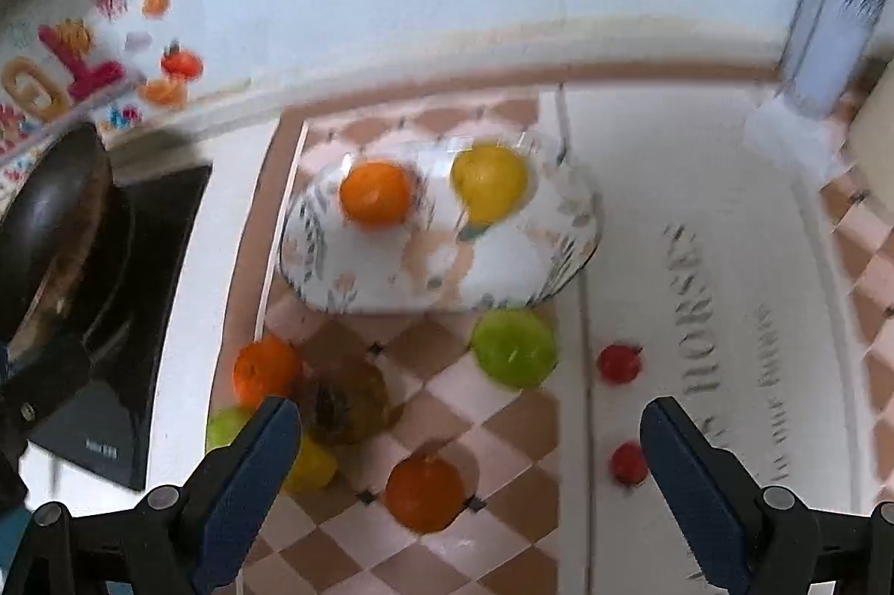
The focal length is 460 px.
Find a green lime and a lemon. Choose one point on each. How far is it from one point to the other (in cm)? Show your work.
Green lime: pixel (515, 348), depth ≈ 29.8 cm
Lemon: pixel (490, 176), depth ≈ 34.4 cm
Gap across the image ≈ 12.3 cm
Depth gap = 34.4 - 29.8 = 4.6 cm
Total distance = √(gap across the image² + depth gap²) = √(12.3² + 4.6²) = 13.1 cm
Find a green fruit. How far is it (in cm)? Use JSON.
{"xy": [224, 425], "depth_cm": 31.4}
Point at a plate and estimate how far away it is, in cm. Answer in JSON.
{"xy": [436, 260], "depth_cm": 38.3}
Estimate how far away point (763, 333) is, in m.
0.31
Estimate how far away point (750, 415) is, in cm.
28.8
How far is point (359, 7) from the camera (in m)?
0.40
